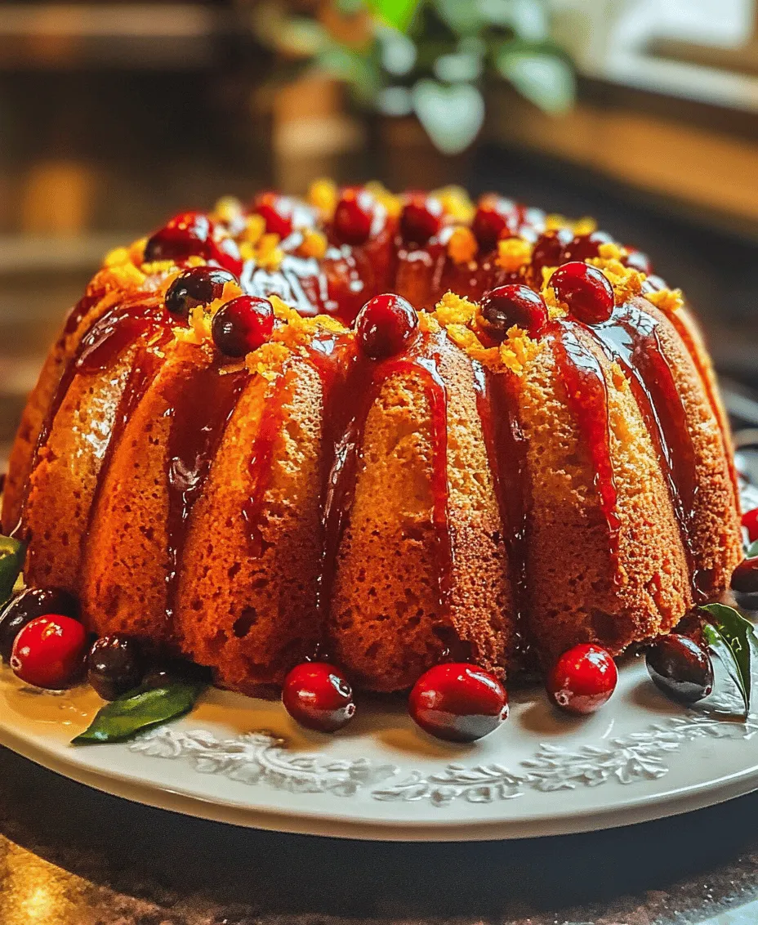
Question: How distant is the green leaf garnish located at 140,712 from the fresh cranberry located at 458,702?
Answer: Close to 7.3 centimetres.

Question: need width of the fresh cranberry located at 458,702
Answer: roughly 1.8 centimetres

